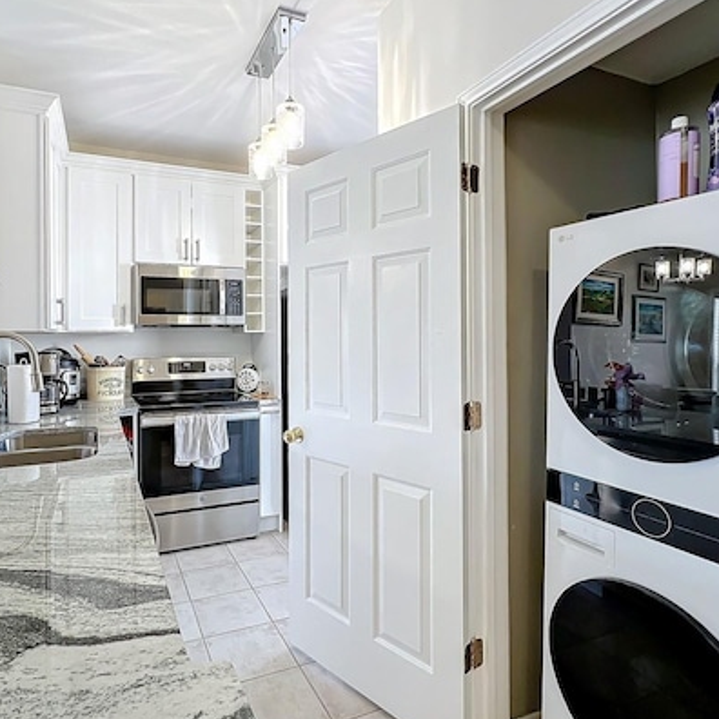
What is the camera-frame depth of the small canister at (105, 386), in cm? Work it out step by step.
Edges: (85, 383), (126, 383)
Real size parallel to the image plane ≈ 24.9 cm
Size in pixels = 126 - 85 = 41 px
Focal length ≈ 520 px
Distance from the camera = focal length * real size / size in pixels = 520 * 24.9 / 41 = 315.8 cm
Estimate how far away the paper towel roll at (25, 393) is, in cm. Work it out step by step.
Edges: (22, 364), (24, 424)
Real size parallel to the image plane ≈ 29.8 cm
Size in pixels = sqrt((24 - 22)^2 + (424 - 364)^2) = 60 px
Distance from the camera = focal length * real size / size in pixels = 520 * 29.8 / 60 = 258.3 cm
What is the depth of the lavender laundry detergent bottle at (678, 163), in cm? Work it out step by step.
Edges: (677, 116), (677, 198)
Real size parallel to the image plane ≈ 20.8 cm
Size in pixels = 198 - 116 = 82 px
Distance from the camera = focal length * real size / size in pixels = 520 * 20.8 / 82 = 131.9 cm
